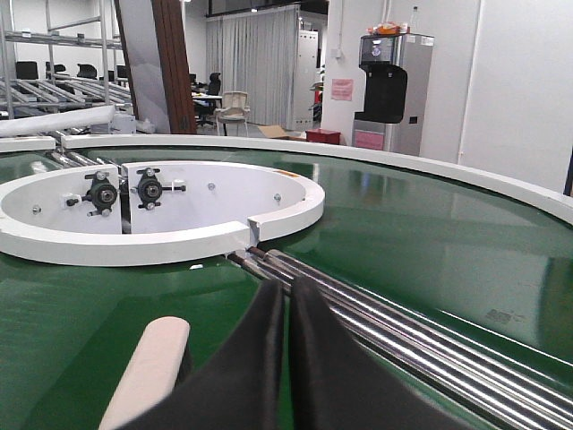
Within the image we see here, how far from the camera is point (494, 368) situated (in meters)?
0.431

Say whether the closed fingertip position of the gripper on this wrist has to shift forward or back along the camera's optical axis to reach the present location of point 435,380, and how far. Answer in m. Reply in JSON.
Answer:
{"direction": "forward", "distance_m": 0.293}

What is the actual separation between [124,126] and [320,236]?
156.0 cm

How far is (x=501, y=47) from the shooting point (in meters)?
3.286

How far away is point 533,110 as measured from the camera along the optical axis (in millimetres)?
3212

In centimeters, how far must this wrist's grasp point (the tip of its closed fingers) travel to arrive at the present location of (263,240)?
61.9

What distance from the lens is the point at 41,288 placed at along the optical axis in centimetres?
54.3

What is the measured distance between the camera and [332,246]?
733 mm

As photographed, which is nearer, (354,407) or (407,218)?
(354,407)

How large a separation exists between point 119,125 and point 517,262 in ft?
5.858

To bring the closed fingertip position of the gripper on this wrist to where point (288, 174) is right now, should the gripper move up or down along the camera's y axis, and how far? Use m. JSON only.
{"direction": "up", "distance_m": 0.095}

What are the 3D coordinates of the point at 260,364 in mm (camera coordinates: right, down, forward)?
(-5, 33, 90)

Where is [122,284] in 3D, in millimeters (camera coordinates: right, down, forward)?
(-206, 105, 560)

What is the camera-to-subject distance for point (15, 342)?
1.434ft

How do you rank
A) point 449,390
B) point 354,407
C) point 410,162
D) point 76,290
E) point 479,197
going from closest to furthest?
point 354,407 → point 449,390 → point 76,290 → point 479,197 → point 410,162

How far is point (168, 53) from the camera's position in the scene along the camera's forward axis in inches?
79.04

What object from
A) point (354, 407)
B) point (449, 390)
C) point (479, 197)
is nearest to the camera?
point (354, 407)

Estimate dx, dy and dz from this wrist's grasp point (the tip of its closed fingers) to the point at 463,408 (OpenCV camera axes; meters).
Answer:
(0.151, 0.146, 0.260)

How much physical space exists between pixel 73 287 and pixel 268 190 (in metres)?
0.612

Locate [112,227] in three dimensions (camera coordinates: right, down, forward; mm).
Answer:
(-422, 66, 1083)

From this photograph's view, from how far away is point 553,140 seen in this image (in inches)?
124.47

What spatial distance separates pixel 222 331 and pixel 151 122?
2000 mm

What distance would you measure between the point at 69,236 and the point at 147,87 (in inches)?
69.64

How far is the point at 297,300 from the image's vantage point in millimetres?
112

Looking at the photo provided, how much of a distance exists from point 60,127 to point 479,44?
297.9 cm

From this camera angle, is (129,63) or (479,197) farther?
(129,63)

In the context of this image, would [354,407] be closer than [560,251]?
Yes
